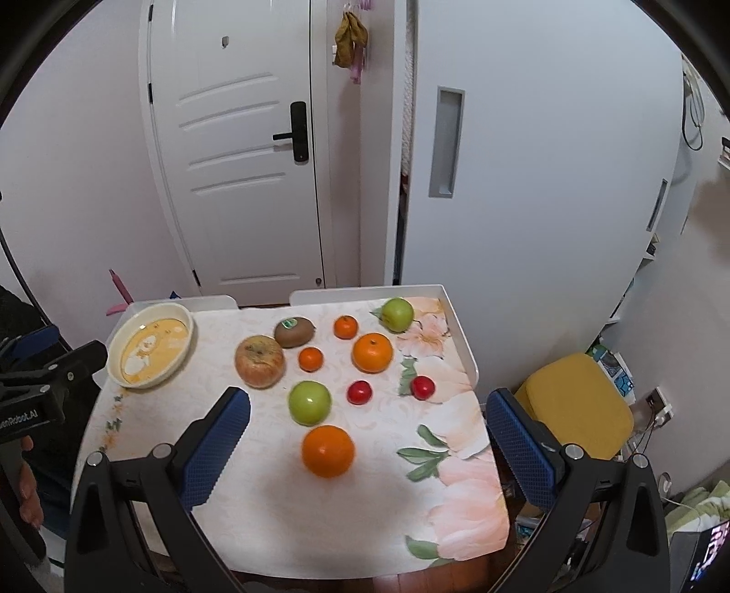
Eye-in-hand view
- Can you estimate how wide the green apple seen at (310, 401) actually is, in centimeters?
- Approx. 5.4 cm.
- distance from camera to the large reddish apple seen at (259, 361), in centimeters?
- Approx. 33.8 cm.
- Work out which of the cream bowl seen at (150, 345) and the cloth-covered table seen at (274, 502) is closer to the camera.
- The cloth-covered table.
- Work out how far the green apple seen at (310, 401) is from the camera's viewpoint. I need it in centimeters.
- Approx. 31.1 cm.
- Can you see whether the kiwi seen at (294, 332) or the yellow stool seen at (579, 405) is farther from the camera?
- The yellow stool.
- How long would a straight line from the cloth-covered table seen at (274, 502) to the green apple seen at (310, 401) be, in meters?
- Approx. 0.132 m.
